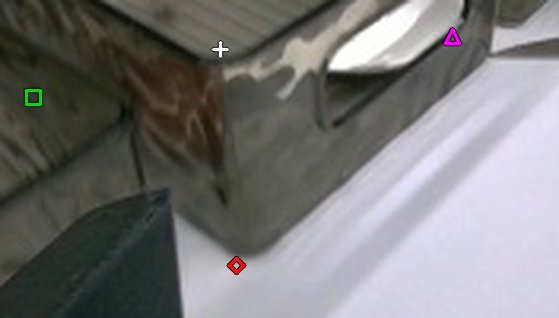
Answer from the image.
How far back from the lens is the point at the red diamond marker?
approximately 22.0 cm
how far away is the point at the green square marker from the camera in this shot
approximately 20.5 cm
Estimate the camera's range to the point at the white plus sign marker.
approximately 30.1 cm
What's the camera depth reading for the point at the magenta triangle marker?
approximately 25.0 cm
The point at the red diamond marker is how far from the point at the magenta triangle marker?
approximately 11.4 cm
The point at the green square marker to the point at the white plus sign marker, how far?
approximately 11.0 cm
